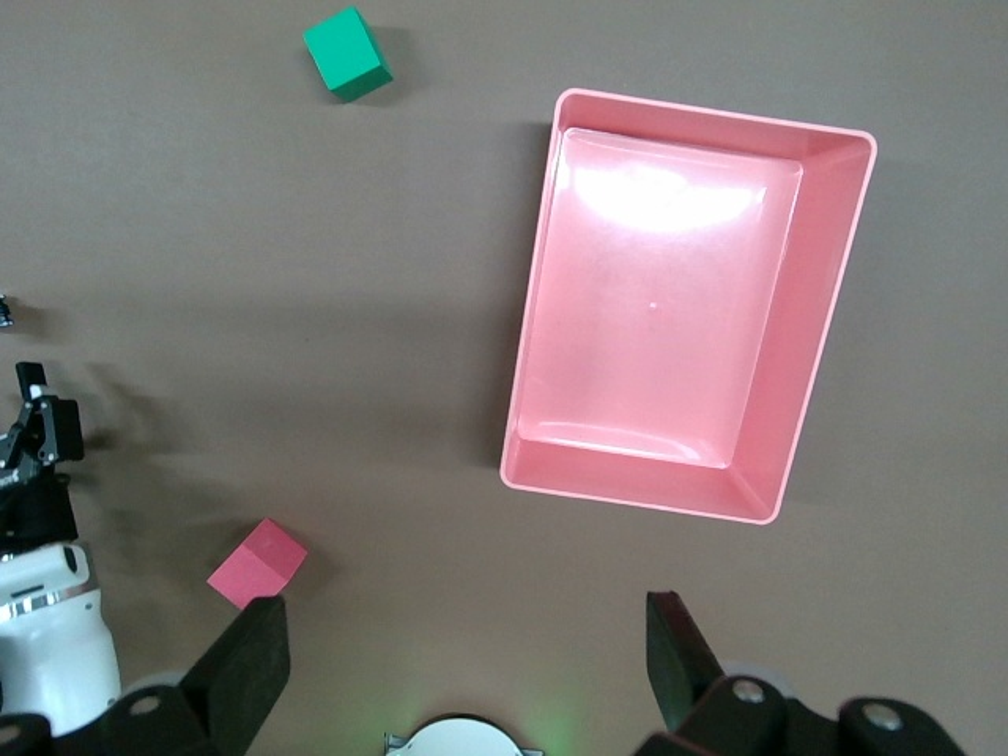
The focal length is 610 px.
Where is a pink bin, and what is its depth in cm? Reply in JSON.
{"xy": [695, 237], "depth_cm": 56.5}
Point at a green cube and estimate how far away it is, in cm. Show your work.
Position in the image: (352, 63)
Edge pixels: (318, 70), (375, 41)
Size in pixels = √((375 − 318)² + (70 − 41)²) = 64 px
True size ≈ 5.2 cm
Distance from the camera = focal length × true size ÷ size in pixels = 610 × 5.2 ÷ 64 = 49.6 cm
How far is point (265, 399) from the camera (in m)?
0.623
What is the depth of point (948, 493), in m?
0.613
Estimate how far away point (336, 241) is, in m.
0.582
